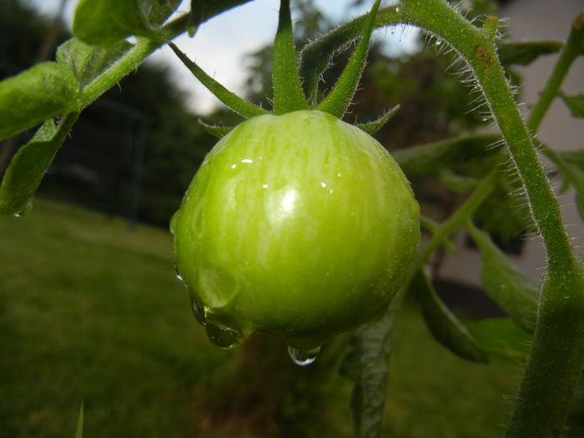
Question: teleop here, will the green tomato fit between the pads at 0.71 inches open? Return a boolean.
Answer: false

